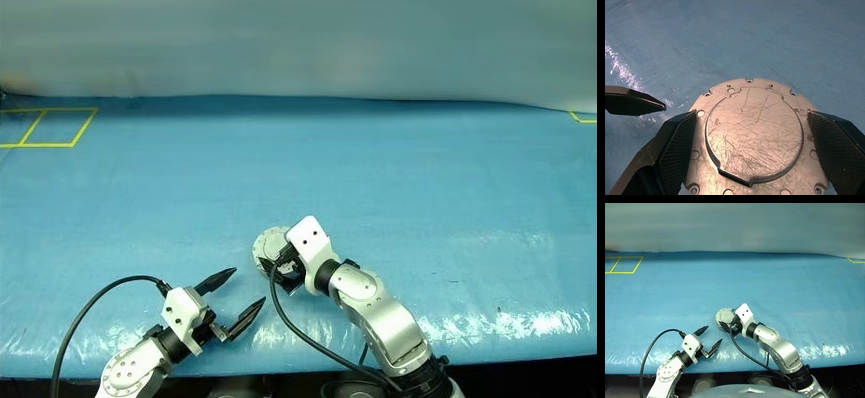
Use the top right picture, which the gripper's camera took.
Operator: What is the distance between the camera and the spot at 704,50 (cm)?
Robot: 24.5 centimeters or so.
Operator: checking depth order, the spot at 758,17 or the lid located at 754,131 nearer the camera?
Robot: Should be the lid located at 754,131.
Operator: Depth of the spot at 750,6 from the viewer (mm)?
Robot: Around 322 millimeters.
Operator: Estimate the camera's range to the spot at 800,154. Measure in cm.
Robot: Roughly 8.7 centimeters from the viewpoint.
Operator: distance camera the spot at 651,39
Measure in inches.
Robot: About 11.0 inches.
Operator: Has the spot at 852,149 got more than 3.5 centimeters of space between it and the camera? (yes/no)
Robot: yes
